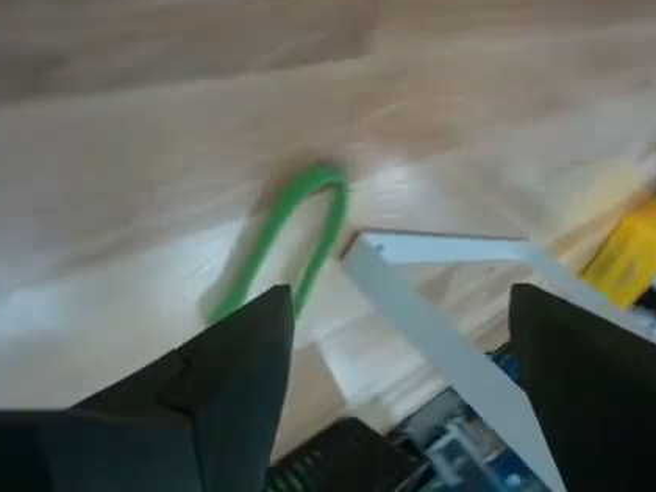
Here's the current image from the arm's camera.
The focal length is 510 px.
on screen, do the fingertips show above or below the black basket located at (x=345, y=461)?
Above
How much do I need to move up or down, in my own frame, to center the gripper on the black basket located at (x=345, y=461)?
Down by 18.0 cm
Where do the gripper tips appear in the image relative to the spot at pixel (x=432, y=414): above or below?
Above
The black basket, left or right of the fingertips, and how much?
Left by 2.0 cm
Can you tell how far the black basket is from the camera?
About 29.4 cm
